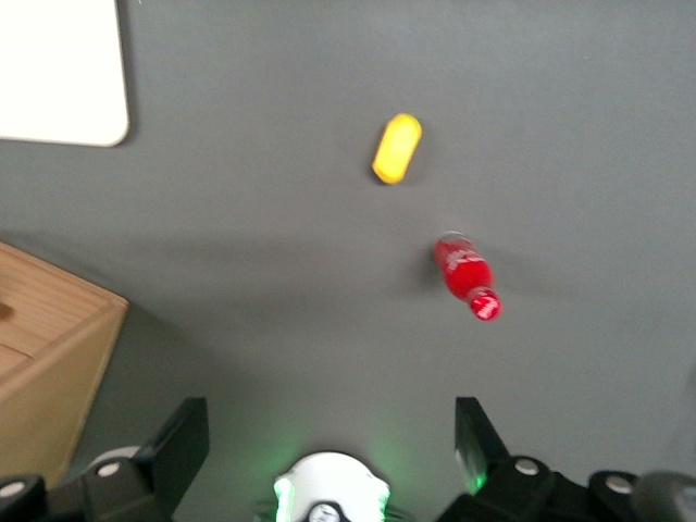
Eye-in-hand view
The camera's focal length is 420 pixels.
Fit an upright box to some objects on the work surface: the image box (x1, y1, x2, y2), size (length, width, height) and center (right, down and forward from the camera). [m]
- red soda bottle: [434, 232, 502, 321], [0.047, 0.038, 0.186], [0.131, 0.008, 0.481] m

